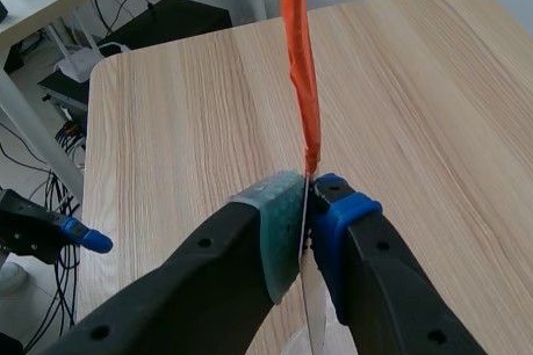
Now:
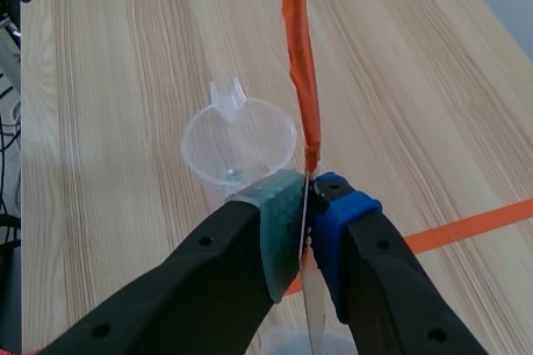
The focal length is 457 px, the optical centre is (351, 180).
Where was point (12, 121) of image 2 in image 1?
hidden
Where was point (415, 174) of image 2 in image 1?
out of view
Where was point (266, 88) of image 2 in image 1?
hidden
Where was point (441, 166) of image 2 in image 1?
out of view
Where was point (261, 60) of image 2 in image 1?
hidden
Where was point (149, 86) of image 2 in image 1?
hidden
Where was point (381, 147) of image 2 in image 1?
[523, 331]
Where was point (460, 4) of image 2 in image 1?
out of view
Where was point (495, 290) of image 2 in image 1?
out of view
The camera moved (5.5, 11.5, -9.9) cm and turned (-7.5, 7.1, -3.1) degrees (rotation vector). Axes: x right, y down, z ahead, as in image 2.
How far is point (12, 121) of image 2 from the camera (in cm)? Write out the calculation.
In image 1: hidden, so can't triangulate
Depth by eye ~ 123.0 cm
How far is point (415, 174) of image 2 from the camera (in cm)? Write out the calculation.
In image 1: out of view, so can't triangulate
Depth by eye ~ 48.2 cm
